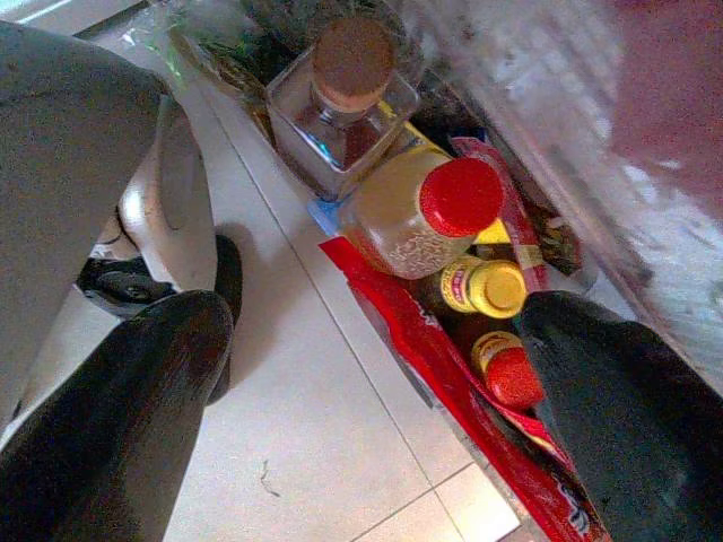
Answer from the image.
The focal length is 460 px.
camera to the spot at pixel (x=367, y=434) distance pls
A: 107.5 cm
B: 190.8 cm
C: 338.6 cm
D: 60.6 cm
D
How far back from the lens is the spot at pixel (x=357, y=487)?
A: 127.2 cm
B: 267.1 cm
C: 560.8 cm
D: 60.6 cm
D
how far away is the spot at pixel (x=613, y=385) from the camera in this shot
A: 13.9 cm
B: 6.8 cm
B
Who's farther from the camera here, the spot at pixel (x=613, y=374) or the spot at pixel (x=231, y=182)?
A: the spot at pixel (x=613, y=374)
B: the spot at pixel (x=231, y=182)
B
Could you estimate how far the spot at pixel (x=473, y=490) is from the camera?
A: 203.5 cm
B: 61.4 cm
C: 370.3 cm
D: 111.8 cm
B
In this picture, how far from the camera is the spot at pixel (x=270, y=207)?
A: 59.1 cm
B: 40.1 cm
A
